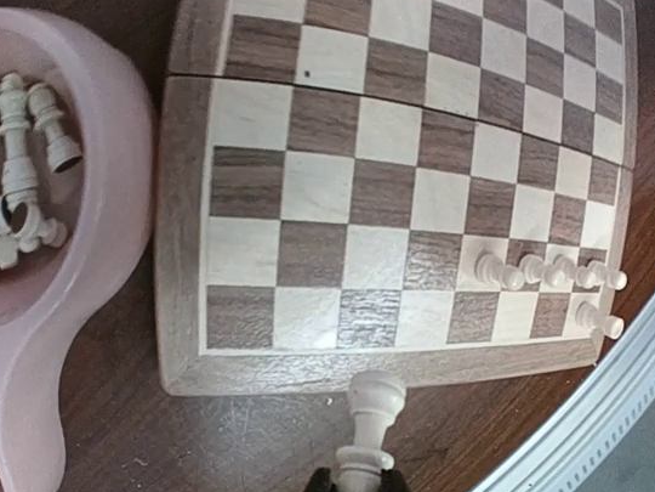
Between the pawns @ (x=551, y=271) and the point at (x=5, y=170), the nearer to the camera turns out to be the point at (x=5, y=170).
The depth of the point at (x=647, y=77) exceeds that of the point at (x=184, y=434) by 4.6 cm.
The depth at the point at (x=520, y=56) is 19.2 cm.
The camera is separated from the board @ (x=183, y=238) by 16.7 cm.
